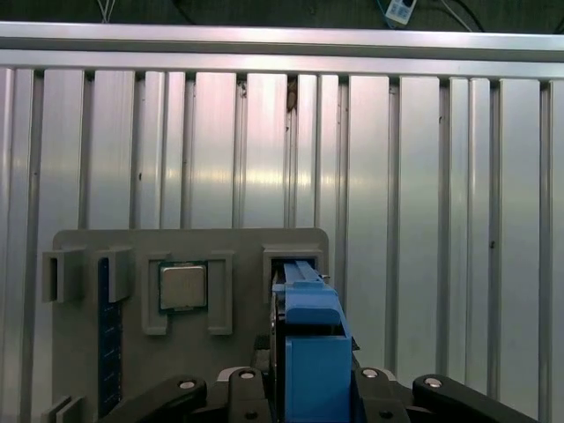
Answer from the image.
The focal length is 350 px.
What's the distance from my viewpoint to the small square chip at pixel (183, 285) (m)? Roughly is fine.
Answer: 0.25
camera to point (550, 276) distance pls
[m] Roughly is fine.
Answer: 0.27
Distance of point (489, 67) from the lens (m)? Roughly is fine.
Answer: 0.27
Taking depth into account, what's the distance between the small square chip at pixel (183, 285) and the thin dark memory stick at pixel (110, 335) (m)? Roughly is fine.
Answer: 0.06
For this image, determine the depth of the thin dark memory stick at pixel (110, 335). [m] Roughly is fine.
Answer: 0.25
